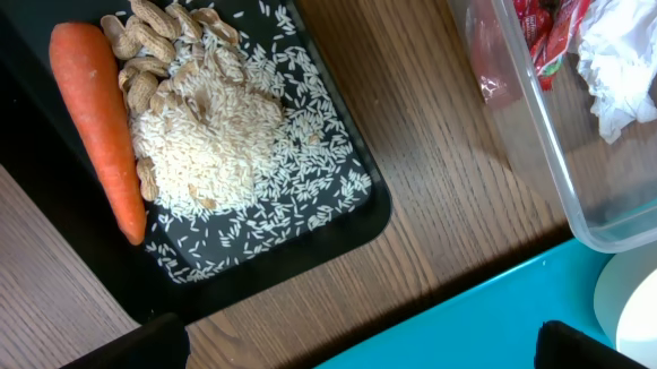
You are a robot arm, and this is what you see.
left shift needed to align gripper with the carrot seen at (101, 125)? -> yes
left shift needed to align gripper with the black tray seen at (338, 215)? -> yes
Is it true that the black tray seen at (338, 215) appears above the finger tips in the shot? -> Yes.
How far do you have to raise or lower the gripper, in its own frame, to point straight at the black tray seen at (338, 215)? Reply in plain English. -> The gripper should go 4.9cm down.
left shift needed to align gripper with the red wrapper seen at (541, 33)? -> no
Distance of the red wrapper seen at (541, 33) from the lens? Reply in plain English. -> Around 20.5cm.
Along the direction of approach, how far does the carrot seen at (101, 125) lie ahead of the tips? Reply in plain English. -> Around 13.9cm to go.
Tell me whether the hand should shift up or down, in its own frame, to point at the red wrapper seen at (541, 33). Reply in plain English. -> It's up in the gripper's frame.
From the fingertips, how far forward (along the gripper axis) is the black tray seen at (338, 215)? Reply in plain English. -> 15.9cm ahead.
